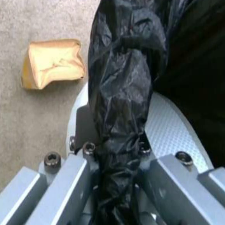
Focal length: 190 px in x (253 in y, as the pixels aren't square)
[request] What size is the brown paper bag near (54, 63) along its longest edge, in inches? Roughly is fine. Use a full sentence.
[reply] Measured end to end, the brown paper bag near (54, 63) is approximately 6 in.
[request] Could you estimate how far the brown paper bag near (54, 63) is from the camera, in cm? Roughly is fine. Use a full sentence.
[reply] Seen from the camera, the brown paper bag near (54, 63) lies at a depth of 47 cm.
